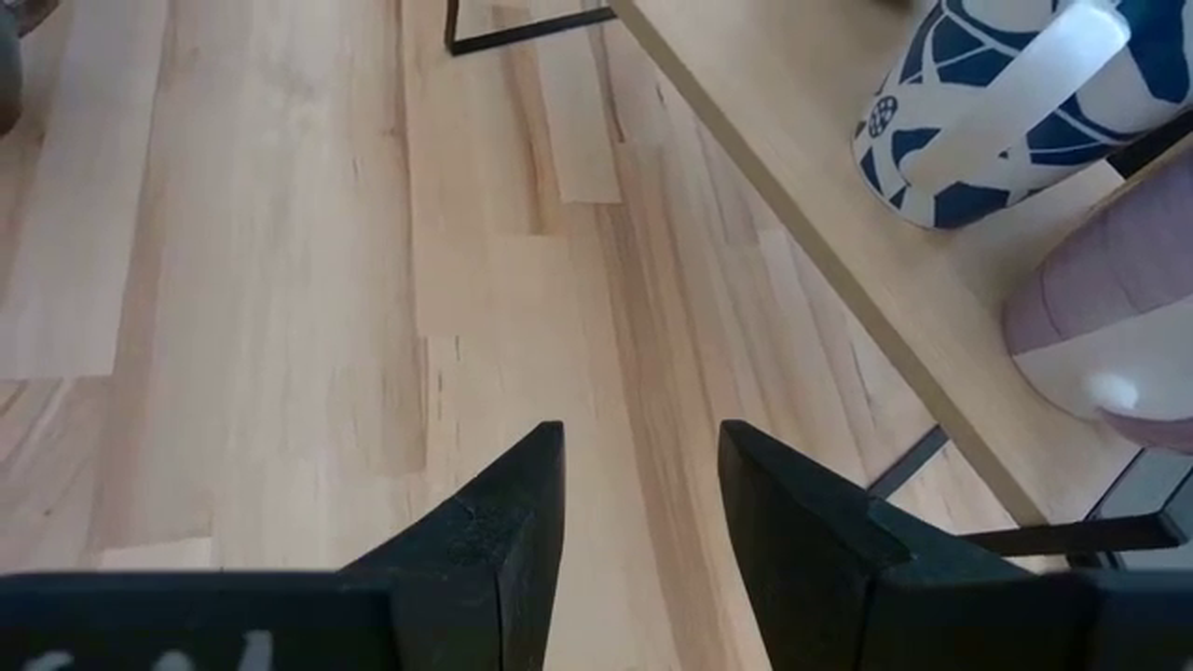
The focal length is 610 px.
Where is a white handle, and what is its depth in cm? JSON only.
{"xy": [1083, 38], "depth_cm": 15.6}
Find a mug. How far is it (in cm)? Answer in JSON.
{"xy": [1029, 82], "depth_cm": 16.4}
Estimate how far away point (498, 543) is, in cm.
6.3
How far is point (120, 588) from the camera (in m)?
0.03
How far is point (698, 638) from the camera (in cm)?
30.3
